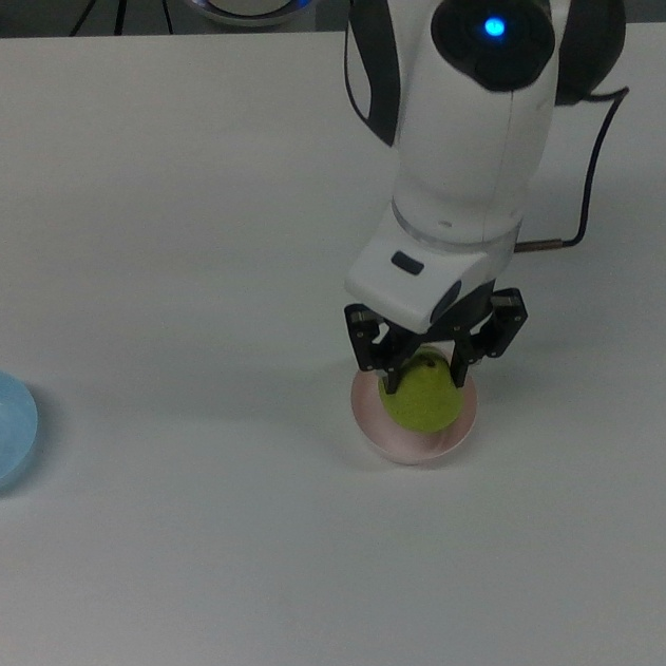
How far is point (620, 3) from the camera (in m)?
0.597
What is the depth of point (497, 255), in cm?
61.3
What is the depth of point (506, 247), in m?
0.613
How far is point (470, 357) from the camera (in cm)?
76.4
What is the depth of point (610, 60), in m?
0.613
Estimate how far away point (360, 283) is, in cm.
60.7
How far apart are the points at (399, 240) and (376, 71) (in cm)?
10.6
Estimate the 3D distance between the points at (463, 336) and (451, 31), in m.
0.270
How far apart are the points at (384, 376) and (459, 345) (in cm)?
7.5
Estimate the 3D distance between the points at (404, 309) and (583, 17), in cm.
21.2
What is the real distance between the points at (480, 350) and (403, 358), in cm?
6.9
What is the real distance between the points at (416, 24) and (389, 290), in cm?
16.0
